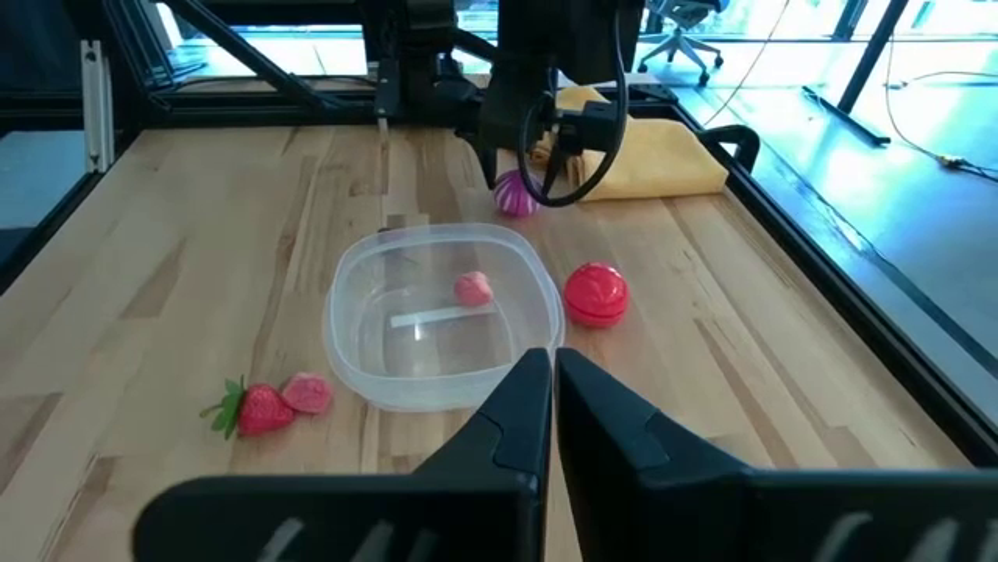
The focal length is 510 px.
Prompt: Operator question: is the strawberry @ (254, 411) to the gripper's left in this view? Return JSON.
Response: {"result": true}

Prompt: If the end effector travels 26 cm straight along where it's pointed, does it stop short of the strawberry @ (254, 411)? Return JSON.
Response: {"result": false}

